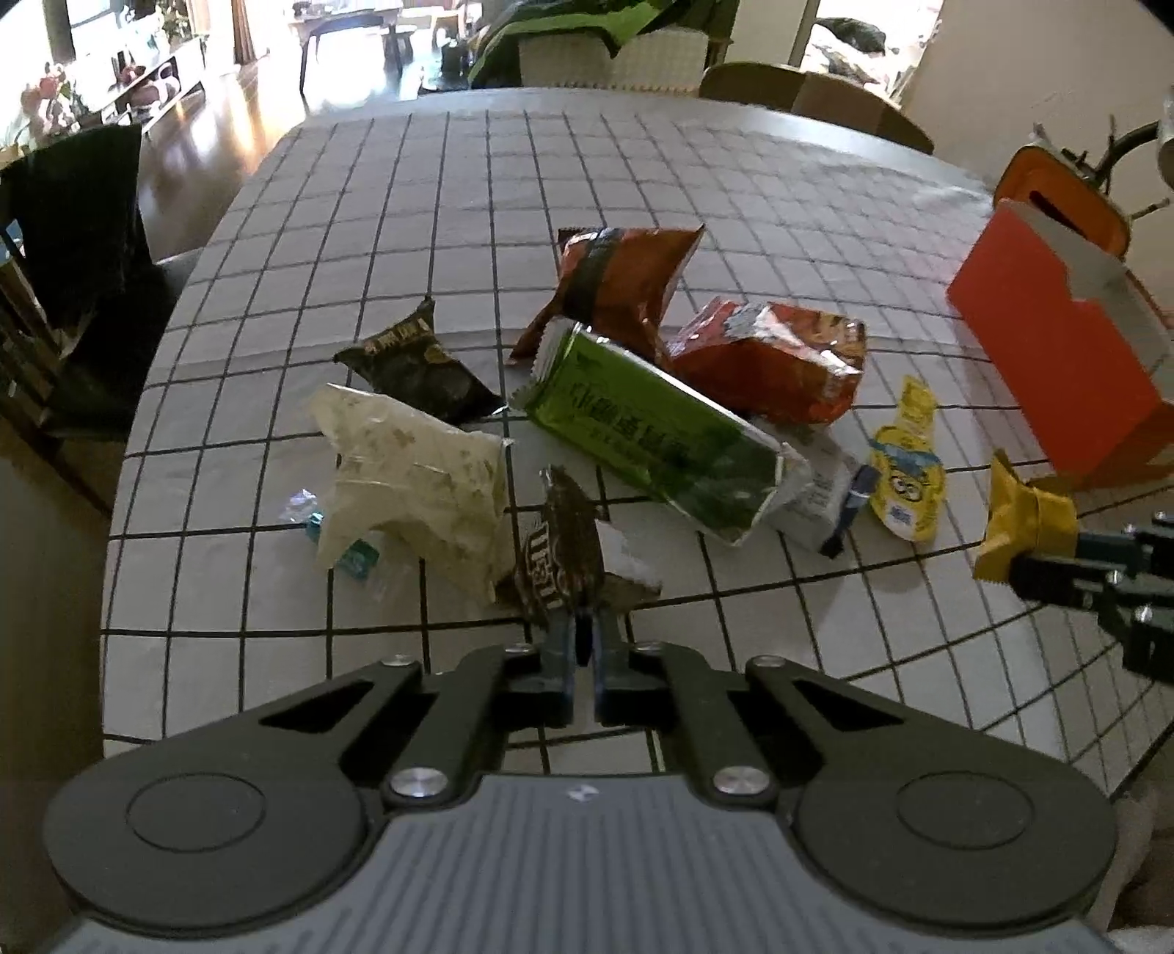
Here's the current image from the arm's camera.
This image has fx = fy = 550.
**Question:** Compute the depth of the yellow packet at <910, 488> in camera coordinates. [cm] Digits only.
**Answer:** 24.9

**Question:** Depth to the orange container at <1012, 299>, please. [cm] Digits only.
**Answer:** 30.8

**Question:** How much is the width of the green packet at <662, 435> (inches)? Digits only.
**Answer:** 1.8

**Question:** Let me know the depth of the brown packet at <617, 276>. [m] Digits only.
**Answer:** 0.238

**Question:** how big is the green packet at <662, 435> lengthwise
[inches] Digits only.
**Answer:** 4.7

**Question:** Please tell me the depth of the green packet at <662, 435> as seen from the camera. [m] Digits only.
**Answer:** 0.220

